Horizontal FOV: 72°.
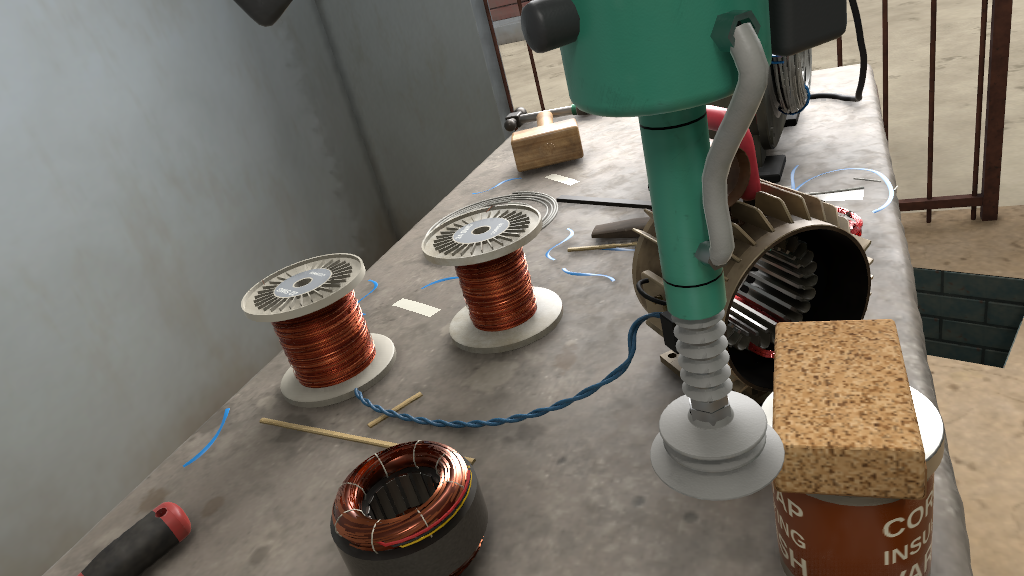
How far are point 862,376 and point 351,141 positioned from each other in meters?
2.560

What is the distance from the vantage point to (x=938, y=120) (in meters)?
2.983

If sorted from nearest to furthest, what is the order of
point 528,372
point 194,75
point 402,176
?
point 528,372 → point 194,75 → point 402,176

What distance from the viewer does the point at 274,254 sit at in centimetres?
232.2

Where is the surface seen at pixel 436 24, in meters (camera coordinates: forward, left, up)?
(2.430, 0.259, 0.904)

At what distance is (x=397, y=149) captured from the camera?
107.97 inches

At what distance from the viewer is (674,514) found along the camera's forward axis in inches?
18.76

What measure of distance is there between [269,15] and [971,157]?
9.959ft

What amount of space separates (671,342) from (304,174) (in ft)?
7.093

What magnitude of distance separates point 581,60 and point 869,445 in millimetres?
236

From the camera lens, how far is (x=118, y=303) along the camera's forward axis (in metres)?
1.815

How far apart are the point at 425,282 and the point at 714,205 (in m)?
0.742

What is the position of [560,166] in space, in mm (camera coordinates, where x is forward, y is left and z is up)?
(1194, -82, 205)

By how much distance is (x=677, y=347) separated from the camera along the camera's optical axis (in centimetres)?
22.6

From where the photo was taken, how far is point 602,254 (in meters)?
0.856

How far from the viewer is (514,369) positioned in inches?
26.77

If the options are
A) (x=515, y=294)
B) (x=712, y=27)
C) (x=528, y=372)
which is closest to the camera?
(x=712, y=27)

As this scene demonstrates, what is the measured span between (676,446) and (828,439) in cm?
12.7

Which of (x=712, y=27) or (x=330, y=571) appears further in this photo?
(x=330, y=571)

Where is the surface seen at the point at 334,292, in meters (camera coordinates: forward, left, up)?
(0.667, 0.167, -0.004)

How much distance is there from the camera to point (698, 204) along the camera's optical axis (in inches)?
7.63

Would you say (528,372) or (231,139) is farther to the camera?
(231,139)

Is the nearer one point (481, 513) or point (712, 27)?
point (712, 27)
